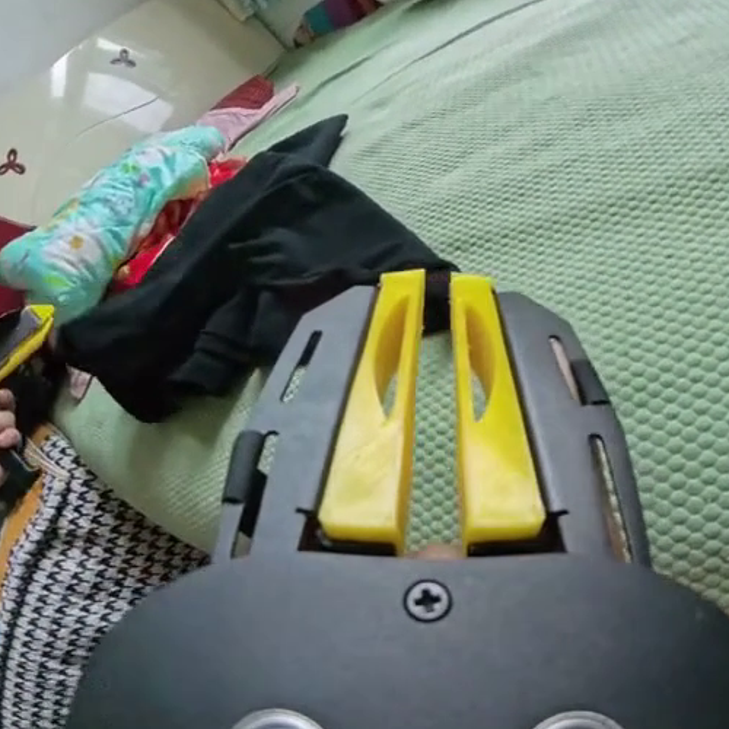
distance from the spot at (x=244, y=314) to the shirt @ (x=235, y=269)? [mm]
42 mm

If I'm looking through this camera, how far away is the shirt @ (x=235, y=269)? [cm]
36.3 cm

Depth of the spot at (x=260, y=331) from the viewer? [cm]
34.6 cm

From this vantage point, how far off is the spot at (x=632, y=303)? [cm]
16.9 cm

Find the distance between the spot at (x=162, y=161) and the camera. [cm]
72.0 cm

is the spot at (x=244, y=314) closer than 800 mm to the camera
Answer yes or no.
yes

